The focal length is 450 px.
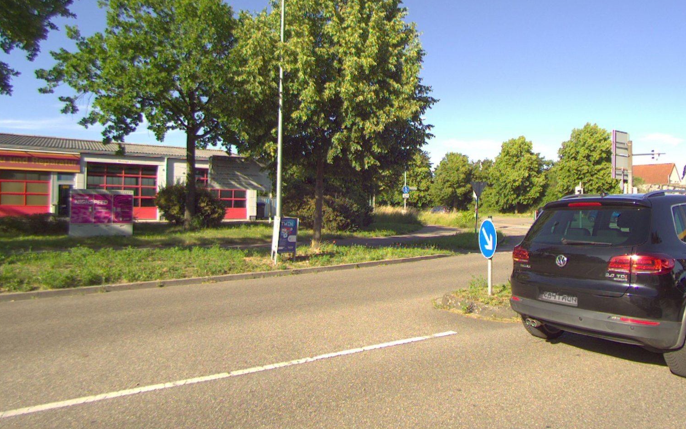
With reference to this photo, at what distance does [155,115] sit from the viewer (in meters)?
16.6

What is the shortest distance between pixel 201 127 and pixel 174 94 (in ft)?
7.27

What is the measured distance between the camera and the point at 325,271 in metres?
10.9

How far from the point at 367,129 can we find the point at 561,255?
316 inches

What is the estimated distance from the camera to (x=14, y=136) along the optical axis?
2855 centimetres

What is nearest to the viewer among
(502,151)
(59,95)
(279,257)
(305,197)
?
(279,257)

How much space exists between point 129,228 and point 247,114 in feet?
30.0

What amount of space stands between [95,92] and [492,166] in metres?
62.9

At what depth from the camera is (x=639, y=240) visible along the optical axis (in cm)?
390

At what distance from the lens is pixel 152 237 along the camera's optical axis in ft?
54.6

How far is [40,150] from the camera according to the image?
2640cm

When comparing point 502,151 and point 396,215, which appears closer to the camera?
point 396,215

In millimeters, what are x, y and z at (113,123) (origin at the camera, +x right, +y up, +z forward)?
(-10201, 3887, 20388)

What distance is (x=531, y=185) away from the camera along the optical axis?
6667cm

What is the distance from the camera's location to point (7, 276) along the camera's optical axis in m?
8.51

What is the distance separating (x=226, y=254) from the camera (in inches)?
456

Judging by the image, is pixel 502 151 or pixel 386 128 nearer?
pixel 386 128

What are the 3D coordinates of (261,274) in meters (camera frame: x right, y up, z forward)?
(-1.84, -1.31, 10.34)

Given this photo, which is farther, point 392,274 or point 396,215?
point 396,215

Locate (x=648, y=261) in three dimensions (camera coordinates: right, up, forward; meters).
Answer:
(2.69, -0.40, 3.85)

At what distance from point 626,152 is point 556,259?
33771mm

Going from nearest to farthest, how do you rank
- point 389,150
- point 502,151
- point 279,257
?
point 279,257 → point 389,150 → point 502,151

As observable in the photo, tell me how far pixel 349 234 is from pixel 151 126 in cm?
950
